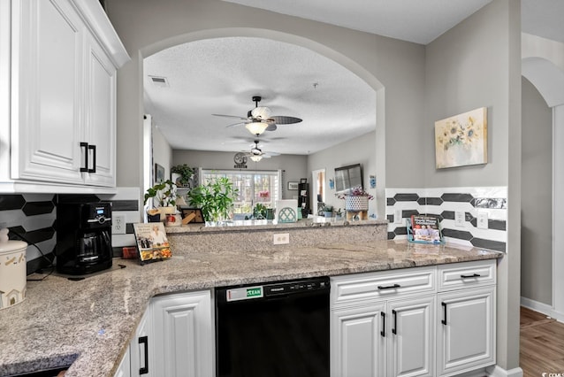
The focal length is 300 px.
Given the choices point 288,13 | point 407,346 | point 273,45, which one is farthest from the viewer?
point 273,45

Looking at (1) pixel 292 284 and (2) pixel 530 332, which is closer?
(1) pixel 292 284

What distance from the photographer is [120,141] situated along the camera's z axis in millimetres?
1874

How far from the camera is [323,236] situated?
7.52 ft

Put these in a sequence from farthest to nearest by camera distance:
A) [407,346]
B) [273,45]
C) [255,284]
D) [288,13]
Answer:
[273,45]
[288,13]
[407,346]
[255,284]

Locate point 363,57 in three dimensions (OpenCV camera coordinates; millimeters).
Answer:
(657, -1047, 2439)

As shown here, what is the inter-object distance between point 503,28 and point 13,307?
300 cm

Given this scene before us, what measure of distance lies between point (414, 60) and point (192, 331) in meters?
2.63

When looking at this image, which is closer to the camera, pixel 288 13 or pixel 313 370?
pixel 313 370

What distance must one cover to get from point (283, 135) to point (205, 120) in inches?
72.9

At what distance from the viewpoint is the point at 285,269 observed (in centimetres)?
159

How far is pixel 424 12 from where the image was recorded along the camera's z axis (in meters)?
2.19

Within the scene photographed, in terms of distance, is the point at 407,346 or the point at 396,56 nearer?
the point at 407,346

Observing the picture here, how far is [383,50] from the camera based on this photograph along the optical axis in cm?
250

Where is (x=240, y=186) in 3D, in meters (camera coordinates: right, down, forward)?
(-1.26, -0.07, 9.13)

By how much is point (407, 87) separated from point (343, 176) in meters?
4.67

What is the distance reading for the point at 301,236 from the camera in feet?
7.34

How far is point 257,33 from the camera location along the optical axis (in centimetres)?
219

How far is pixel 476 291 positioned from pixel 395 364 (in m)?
0.73

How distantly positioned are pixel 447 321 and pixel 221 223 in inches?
64.5

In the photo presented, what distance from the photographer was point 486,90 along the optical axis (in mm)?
2095

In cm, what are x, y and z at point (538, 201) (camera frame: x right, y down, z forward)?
(265, 13, 313)

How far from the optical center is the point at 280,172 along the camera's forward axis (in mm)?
9251
